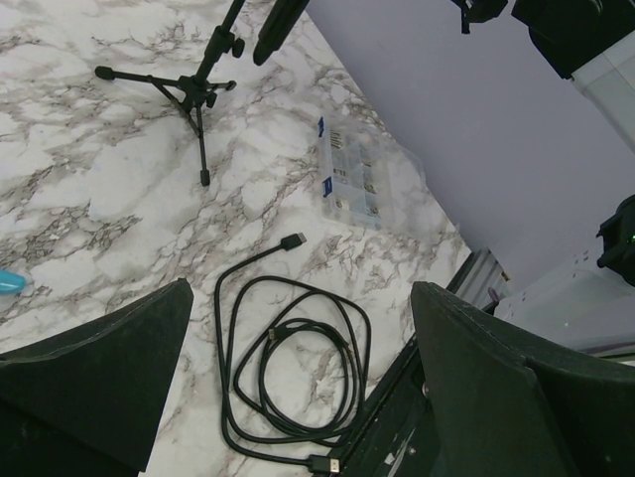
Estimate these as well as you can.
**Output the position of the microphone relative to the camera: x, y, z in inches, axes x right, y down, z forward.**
(-2.3, -10.3, 19.1)

